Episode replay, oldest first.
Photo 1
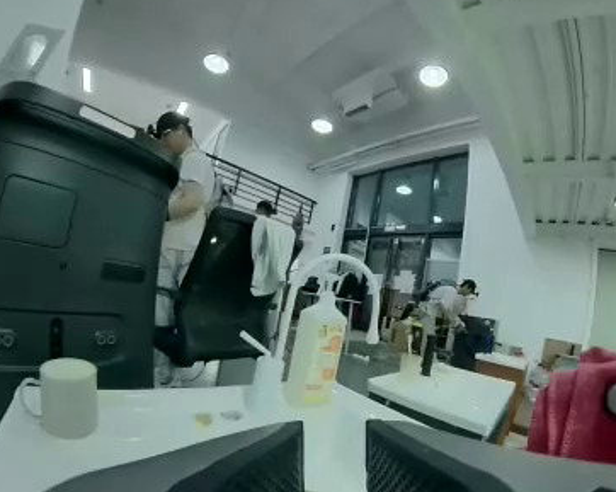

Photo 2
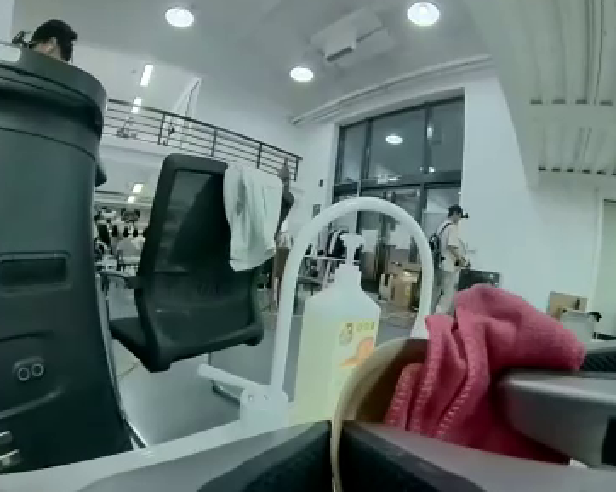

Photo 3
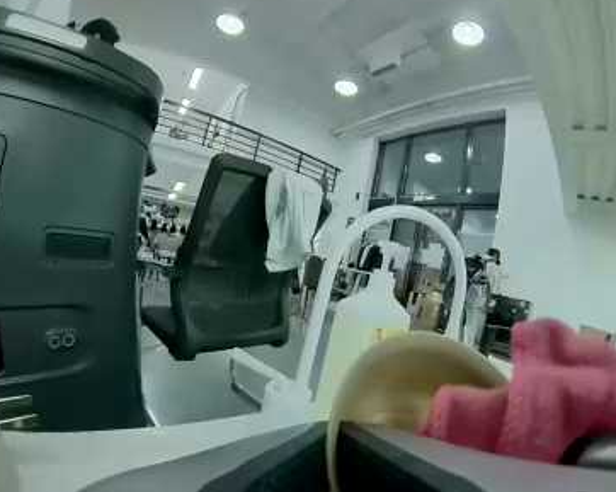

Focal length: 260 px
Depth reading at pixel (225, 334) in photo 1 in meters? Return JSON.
{"estimate_m": 1.02}
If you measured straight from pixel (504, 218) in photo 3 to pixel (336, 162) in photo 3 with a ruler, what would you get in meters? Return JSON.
{"estimate_m": 4.58}
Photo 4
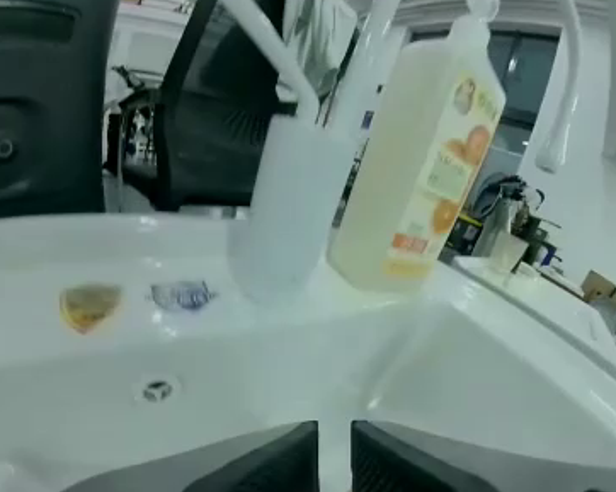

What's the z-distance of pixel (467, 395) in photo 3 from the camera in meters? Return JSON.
{"estimate_m": 0.07}
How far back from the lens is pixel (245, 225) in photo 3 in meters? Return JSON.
{"estimate_m": 0.80}
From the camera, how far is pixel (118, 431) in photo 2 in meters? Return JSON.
{"estimate_m": 0.43}
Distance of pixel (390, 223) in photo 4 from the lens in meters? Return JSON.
{"estimate_m": 0.21}
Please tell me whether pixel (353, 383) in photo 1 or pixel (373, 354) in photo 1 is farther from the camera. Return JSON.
{"estimate": "pixel (373, 354) in photo 1"}
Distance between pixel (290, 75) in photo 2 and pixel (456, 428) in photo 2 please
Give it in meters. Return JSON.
{"estimate_m": 7.15}
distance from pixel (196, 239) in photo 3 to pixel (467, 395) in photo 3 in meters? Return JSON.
{"estimate_m": 0.77}
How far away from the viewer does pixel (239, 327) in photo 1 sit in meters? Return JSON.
{"estimate_m": 1.09}
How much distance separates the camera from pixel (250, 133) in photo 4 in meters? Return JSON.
{"estimate_m": 0.74}
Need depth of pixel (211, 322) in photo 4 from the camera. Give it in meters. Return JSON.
{"estimate_m": 0.14}
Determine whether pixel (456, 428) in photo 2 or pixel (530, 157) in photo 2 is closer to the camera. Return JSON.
{"estimate": "pixel (456, 428) in photo 2"}
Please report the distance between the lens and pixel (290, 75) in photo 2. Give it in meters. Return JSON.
{"estimate_m": 5.86}
